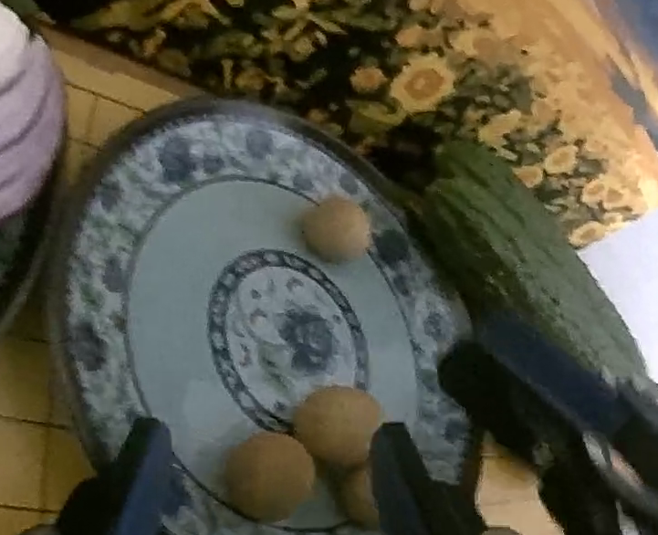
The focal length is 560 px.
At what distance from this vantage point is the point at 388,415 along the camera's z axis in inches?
7.89

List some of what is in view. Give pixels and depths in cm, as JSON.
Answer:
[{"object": "blue-patterned plate", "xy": [109, 253], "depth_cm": 14.5}]

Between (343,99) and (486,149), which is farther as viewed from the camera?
(486,149)

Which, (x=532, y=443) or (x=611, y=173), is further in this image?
(x=611, y=173)

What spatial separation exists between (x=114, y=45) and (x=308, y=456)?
0.159 m

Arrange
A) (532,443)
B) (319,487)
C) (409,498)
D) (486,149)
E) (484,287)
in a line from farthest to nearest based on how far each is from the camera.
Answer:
(486,149) → (484,287) → (319,487) → (532,443) → (409,498)

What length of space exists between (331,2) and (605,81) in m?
0.138

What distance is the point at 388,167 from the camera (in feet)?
0.906

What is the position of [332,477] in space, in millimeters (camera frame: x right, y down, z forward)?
(2, 66, 167)

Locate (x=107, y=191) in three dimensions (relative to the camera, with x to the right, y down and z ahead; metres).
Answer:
(-0.061, -0.022, 0.146)

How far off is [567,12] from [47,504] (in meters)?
0.246

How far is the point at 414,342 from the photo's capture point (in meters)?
0.228

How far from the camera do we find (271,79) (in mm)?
218

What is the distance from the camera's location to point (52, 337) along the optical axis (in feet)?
0.376

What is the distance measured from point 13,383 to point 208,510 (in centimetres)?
6.0

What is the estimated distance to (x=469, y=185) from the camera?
21.7 centimetres

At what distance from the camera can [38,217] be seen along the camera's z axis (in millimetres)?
124

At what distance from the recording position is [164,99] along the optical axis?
0.195 metres
